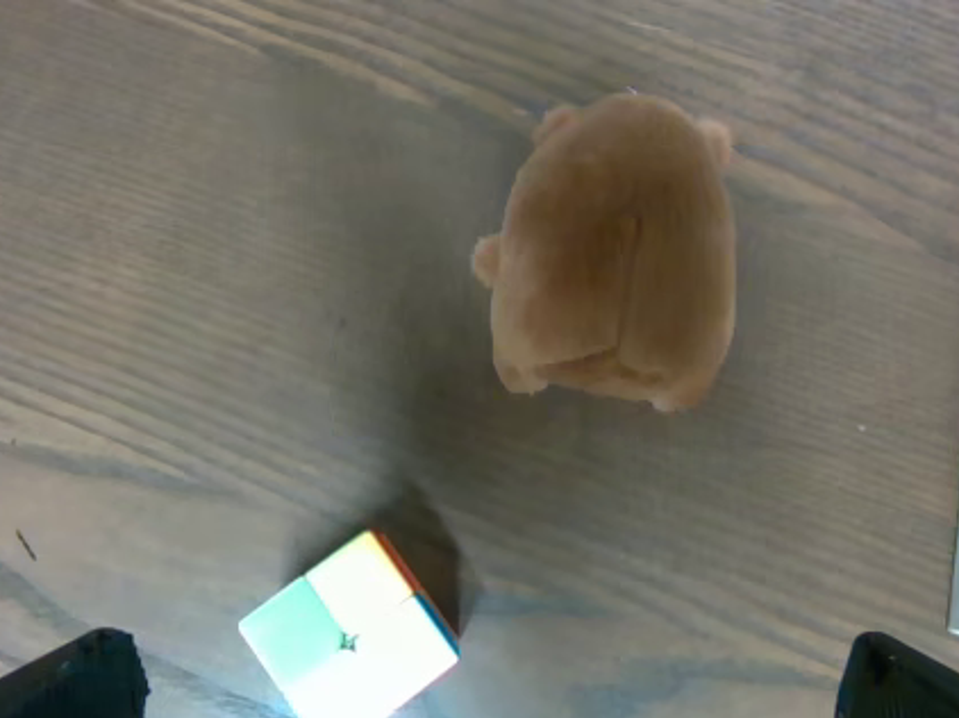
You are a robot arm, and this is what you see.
(1) Which direction and how far sideways to align the fingertips with the cube seen at column 351, row 644?
A: left 0.04 meters
B: right 0.04 meters
Solution: A
(2) Robot self-check: advance 0.07 meters in gripper direction; still short of the cube seen at column 351, row 644?
A: Yes
B: No
Solution: A
